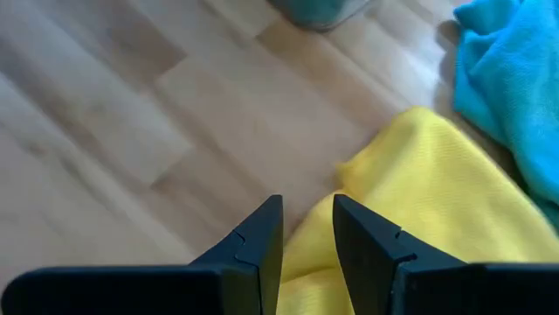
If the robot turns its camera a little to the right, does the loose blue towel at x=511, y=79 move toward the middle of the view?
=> yes
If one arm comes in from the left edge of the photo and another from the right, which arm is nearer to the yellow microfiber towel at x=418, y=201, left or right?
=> right
